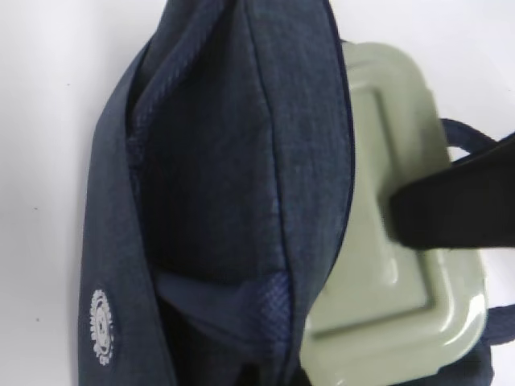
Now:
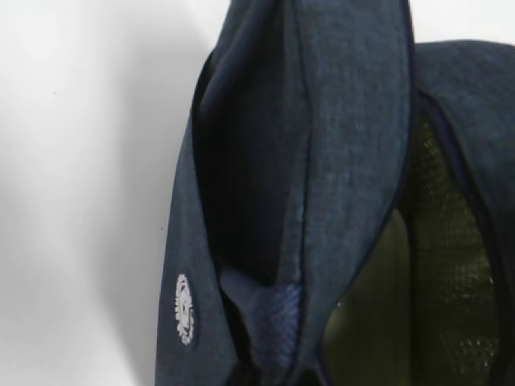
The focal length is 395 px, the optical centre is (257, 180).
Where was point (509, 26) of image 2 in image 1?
out of view
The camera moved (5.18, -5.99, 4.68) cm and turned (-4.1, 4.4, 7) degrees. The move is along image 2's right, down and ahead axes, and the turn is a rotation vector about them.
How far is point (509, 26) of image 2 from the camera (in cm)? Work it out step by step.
Match in image 1: out of view, so can't triangulate
Depth: about 52.9 cm
